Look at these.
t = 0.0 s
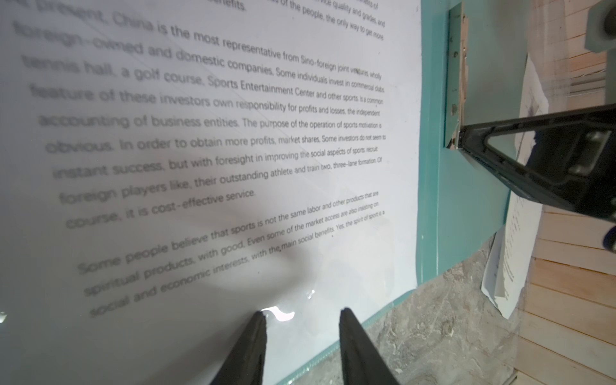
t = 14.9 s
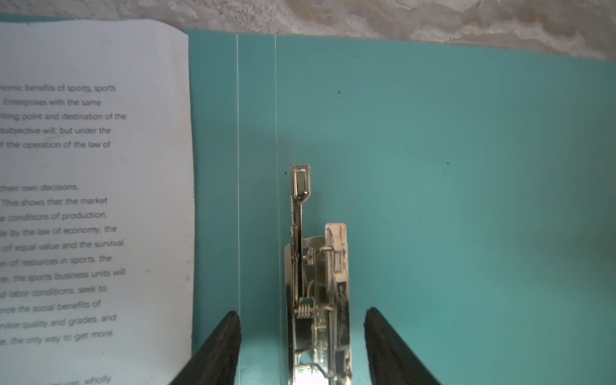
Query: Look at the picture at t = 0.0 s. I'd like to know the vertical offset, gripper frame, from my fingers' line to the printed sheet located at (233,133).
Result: up 7.1 centimeters
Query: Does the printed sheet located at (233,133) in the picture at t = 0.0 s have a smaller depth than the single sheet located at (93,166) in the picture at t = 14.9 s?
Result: yes
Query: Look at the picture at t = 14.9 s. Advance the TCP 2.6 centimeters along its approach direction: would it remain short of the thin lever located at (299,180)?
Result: yes
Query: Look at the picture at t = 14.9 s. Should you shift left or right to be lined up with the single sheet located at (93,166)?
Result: left
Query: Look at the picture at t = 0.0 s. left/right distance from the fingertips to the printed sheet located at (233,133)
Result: left 2.5 centimeters
